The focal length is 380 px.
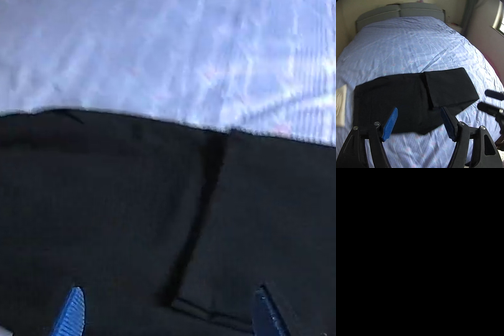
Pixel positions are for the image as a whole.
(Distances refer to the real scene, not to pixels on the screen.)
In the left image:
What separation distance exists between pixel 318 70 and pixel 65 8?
53.6 centimetres

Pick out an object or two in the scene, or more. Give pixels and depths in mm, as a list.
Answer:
- blue striped floral sheet (316, 7): 557 mm

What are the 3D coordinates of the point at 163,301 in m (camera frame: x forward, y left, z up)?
(0.343, 0.004, -0.124)

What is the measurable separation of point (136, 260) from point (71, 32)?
0.481 metres

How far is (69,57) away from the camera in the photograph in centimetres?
62.0

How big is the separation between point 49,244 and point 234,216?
199 mm

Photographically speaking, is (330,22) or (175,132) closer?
(175,132)

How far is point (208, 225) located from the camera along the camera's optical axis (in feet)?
1.231

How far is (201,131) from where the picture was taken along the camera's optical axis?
449 mm

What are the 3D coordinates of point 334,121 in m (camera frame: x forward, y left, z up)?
(0.422, -0.197, 0.056)

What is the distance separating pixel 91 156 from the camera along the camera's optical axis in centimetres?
45.9

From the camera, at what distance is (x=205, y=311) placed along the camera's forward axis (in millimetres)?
329

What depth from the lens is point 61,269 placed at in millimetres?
378

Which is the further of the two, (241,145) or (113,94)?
(113,94)

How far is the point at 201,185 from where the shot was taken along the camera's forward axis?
40.3 centimetres

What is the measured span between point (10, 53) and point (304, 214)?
2.016ft

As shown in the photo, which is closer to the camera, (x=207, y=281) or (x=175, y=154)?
(x=207, y=281)

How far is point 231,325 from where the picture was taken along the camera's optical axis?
31.8 centimetres
